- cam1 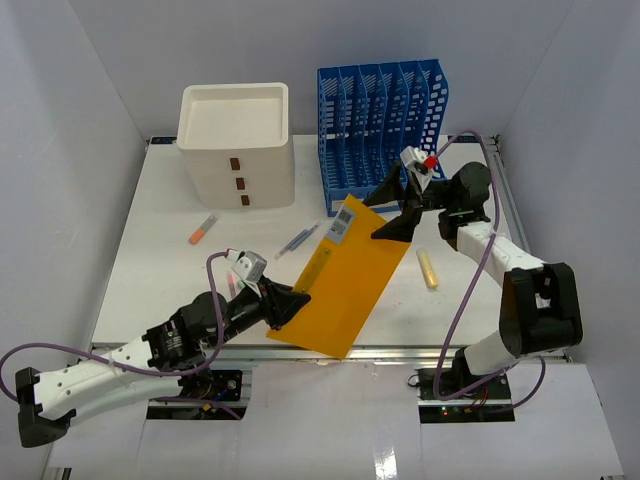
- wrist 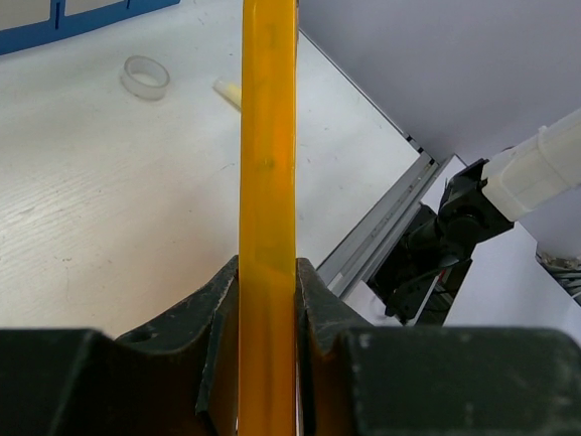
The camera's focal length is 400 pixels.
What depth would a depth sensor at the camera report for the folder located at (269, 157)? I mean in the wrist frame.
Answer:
0.11 m
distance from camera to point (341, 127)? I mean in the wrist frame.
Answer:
0.61 m
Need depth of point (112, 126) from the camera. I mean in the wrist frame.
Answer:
0.41 m
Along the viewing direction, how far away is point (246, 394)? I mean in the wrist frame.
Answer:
0.10 m
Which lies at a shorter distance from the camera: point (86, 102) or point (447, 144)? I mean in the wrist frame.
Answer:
point (86, 102)
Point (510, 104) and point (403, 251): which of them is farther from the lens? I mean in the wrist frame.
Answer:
point (510, 104)
